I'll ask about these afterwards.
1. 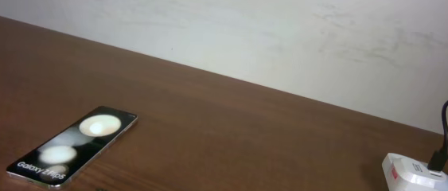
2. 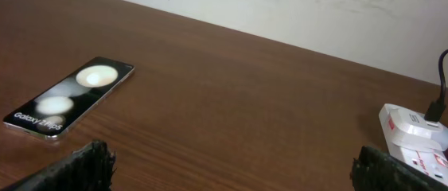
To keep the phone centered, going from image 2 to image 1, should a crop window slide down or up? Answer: Down
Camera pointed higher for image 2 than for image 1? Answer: No
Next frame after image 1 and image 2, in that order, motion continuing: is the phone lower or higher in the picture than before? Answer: Higher
